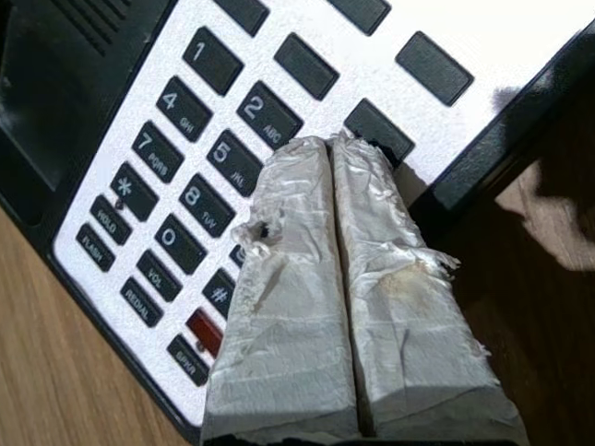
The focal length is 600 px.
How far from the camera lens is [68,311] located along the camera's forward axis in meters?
0.244

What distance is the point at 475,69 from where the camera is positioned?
12.9 centimetres

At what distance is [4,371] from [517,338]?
0.739 feet

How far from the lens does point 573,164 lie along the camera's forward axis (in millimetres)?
149

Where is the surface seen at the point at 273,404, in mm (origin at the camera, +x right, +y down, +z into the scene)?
(-3, 22, 74)

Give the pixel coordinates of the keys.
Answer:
(235,166)

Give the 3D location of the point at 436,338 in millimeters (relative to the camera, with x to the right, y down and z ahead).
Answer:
(19, 16, 83)

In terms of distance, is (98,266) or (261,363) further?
(98,266)

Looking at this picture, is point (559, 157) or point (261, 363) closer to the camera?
point (261, 363)

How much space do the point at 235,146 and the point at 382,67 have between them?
0.149 feet

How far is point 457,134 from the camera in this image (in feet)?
0.437

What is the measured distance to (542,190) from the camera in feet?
0.502

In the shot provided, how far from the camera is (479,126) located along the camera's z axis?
13.1 centimetres

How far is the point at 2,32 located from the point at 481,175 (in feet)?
0.555

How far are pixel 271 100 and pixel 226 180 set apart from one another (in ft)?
0.085

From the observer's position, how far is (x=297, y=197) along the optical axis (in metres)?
0.107

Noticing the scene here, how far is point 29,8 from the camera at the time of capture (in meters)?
0.185

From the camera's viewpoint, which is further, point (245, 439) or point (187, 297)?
point (187, 297)
